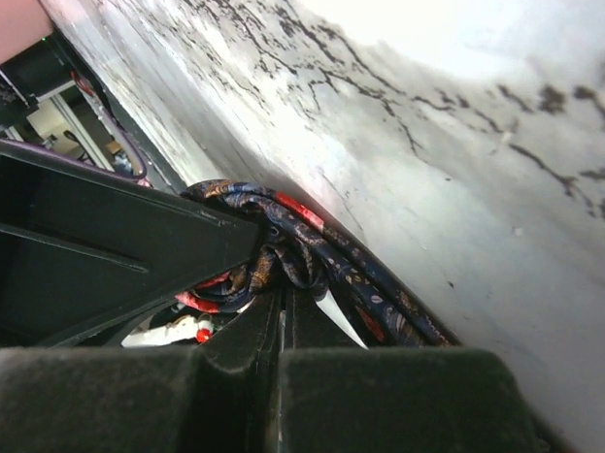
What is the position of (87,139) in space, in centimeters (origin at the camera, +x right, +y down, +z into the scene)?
(-133.7, -54.4, 236.9)

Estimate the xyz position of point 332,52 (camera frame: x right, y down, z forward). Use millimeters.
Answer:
(5, -27, 60)

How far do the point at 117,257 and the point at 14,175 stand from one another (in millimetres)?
37

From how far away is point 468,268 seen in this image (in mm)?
66

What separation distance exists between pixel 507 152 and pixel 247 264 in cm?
9.1

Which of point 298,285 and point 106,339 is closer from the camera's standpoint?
point 298,285

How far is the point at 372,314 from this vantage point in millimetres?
100

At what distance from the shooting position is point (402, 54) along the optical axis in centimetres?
4.8

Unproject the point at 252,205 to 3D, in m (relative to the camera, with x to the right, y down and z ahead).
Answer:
(-0.016, -0.007, 0.121)

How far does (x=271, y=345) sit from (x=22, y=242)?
0.091 m

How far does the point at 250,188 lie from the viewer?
12.1 centimetres

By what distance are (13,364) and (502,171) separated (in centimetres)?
5.6

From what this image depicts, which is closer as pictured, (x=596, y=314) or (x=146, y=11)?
(x=596, y=314)

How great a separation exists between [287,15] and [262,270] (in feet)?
0.249

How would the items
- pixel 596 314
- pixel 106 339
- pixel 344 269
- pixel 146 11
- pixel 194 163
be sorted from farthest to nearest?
pixel 194 163 > pixel 106 339 > pixel 146 11 > pixel 344 269 > pixel 596 314

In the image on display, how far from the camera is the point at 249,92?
97 millimetres

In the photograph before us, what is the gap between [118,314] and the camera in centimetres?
11.6

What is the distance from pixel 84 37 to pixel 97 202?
0.753 ft

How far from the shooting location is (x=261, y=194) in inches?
4.72

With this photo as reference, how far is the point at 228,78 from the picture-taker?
10.2 cm

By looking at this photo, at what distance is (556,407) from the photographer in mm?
71

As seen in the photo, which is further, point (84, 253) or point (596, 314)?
point (84, 253)

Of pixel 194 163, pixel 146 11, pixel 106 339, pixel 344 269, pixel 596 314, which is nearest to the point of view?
pixel 596 314
